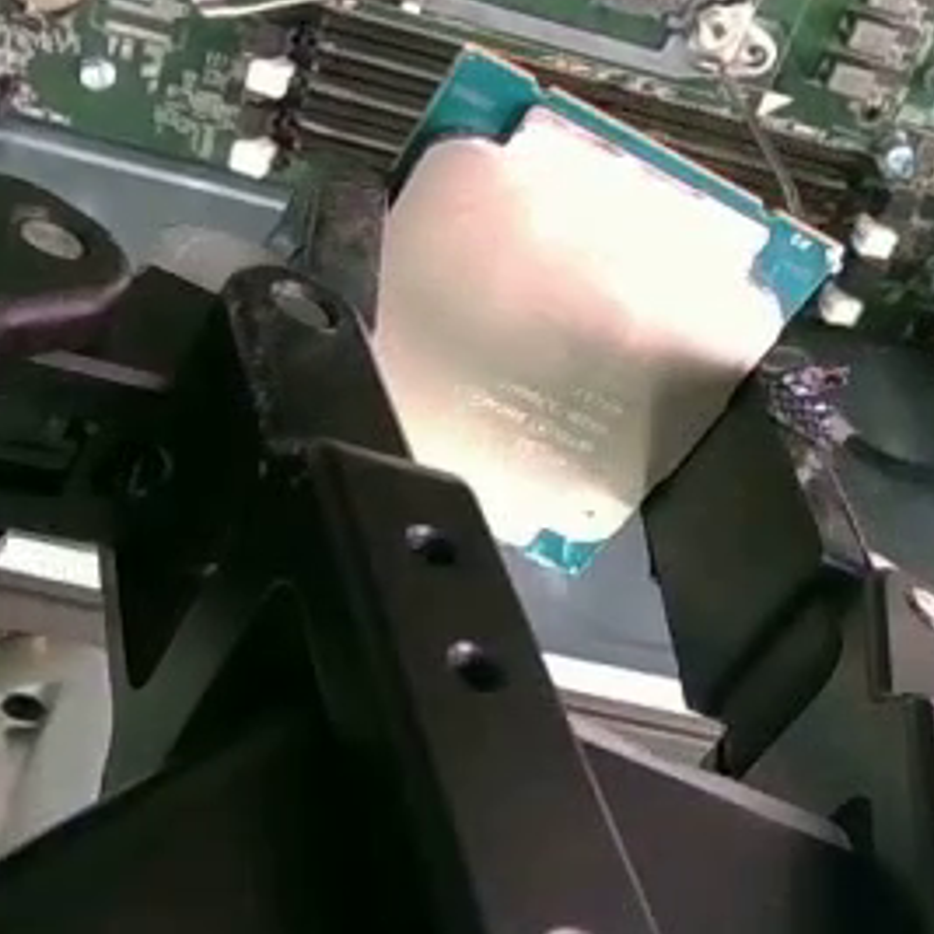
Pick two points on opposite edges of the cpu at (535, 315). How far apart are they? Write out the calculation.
Physical size ~ 4.2 cm
Edges: (384, 229), (715, 418)
Size in pixels = sqrt((715 - 384)**2 + (418 - 229)**2) = 381 px
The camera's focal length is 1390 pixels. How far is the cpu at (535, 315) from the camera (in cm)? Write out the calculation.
Depth = focal length * physical size / size in pixels = 1390 * 4.2 / 381 = 15.3 cm
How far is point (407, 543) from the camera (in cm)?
8.5
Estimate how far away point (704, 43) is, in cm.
31.3
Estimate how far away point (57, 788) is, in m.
0.406
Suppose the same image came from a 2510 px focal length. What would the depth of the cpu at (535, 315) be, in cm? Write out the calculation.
Depth = focal length * physical size / size in pixels = 2510 * 4.2 / 381 = 27.7 cm
